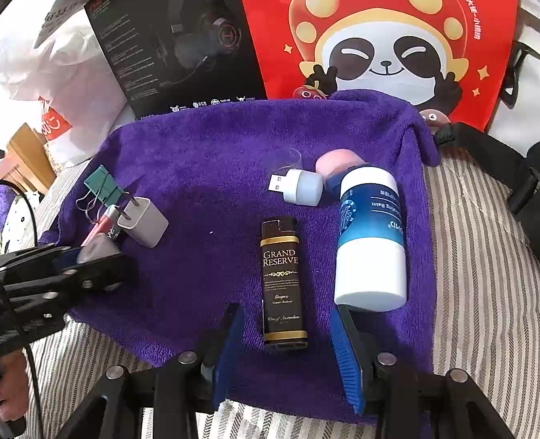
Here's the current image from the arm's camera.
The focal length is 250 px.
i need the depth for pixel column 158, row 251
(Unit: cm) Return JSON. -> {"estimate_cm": 17.5}
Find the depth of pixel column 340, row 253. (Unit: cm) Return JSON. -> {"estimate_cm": 11.5}
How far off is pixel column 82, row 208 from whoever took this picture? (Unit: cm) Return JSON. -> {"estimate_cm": 21.8}
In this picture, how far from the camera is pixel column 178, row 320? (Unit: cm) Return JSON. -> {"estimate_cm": 13.8}
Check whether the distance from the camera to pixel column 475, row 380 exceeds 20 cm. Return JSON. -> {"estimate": false}
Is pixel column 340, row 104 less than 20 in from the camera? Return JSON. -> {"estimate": true}
